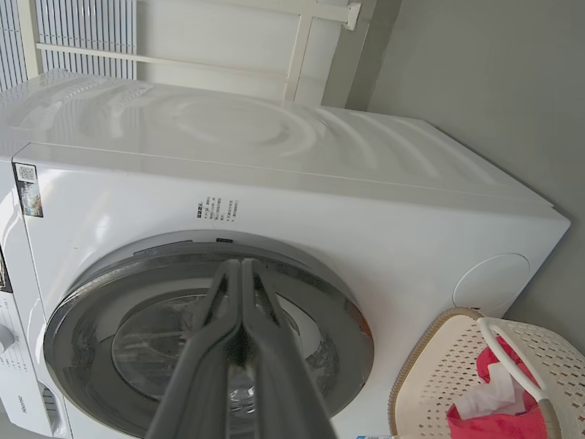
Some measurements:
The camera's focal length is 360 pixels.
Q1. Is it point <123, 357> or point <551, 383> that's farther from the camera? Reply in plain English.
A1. Out of point <123, 357> and point <551, 383>, the one further from the camera is point <123, 357>.

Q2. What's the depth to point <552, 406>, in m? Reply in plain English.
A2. The estimated depth of point <552, 406> from the camera is 0.396 m.

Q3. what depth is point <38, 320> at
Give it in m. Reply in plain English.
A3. The depth at point <38, 320> is 0.465 m.

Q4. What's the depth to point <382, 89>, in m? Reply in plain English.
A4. The distance between the lens and point <382, 89> is 1.254 m.

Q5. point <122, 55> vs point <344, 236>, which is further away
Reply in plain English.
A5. In terms of distance to the camera, between point <122, 55> and point <344, 236> the larger belongs to point <122, 55>.

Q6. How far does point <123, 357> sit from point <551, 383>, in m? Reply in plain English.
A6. The direct distance between point <551, 383> and point <123, 357> works out to 0.539 m.

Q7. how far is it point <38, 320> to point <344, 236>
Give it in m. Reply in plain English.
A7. The distance from point <38, 320> to point <344, 236> is 0.455 m.

